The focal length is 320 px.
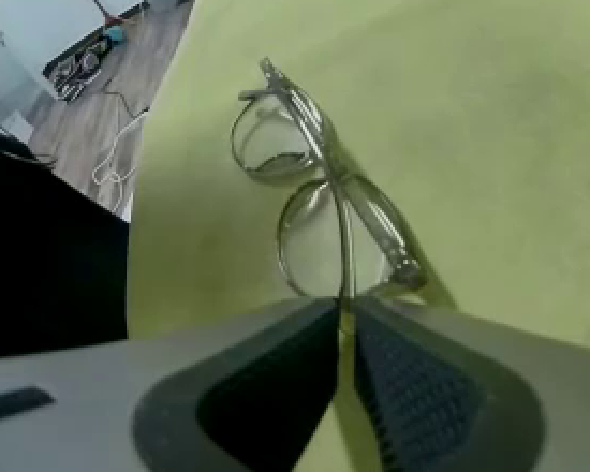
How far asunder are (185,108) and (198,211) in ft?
0.305

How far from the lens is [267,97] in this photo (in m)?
0.188

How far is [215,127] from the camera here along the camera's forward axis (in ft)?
0.642

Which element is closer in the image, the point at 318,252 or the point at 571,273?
the point at 571,273

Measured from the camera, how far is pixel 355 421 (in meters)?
0.136

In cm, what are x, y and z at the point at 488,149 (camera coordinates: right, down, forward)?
(8.4, -3.4, 12.2)

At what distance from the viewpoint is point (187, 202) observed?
180 millimetres

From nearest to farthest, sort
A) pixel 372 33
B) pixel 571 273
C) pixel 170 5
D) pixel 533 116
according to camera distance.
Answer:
pixel 571 273 < pixel 533 116 < pixel 372 33 < pixel 170 5

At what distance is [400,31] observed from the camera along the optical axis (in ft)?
0.554

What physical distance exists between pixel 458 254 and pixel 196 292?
0.115 m

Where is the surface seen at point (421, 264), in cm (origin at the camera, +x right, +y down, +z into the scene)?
(4.9, 1.3, 12.4)

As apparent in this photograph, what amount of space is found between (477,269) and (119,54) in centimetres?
290.0

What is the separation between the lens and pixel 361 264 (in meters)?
0.141

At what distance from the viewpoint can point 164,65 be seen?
1792mm

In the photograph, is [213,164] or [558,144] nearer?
[558,144]

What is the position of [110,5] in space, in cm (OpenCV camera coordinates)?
(-175.6, -190.8, 225.0)

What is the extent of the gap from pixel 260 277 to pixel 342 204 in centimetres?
4.8

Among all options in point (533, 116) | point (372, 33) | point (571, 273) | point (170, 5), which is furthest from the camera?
point (170, 5)

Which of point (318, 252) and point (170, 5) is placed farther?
point (170, 5)

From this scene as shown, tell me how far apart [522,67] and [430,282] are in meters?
0.123

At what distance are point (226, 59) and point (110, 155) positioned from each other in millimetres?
1656

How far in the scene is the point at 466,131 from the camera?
129 mm

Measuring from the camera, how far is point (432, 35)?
15.7cm
